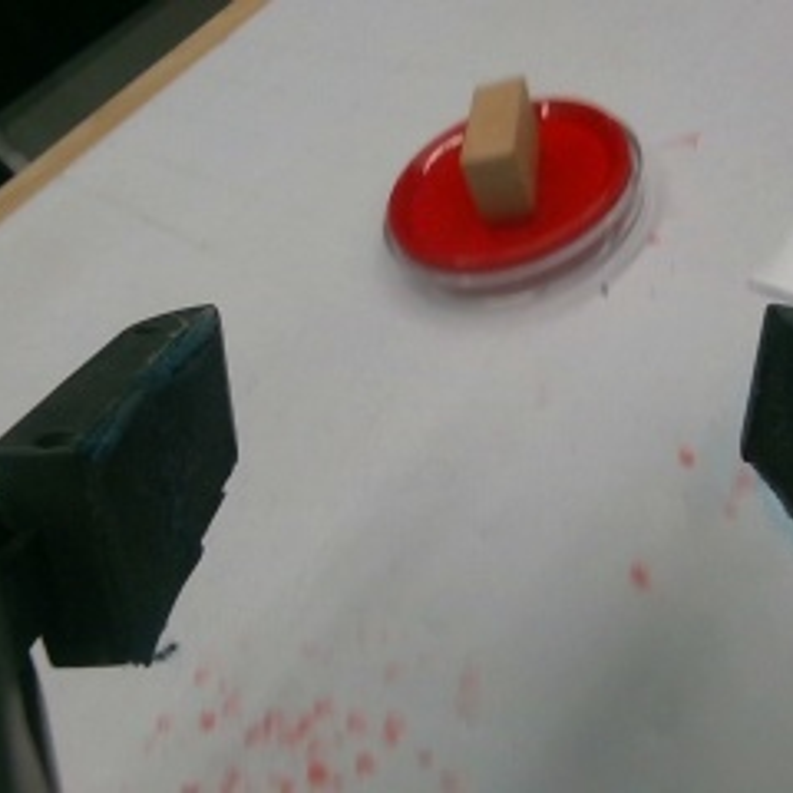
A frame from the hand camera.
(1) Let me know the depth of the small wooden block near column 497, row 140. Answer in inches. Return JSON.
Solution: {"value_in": 7.4}
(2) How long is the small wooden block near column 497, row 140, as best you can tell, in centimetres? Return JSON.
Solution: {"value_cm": 3.9}
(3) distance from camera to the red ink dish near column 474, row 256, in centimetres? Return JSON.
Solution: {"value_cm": 19.9}
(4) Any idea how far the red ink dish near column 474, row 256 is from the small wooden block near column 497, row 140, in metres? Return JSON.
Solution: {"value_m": 0.031}
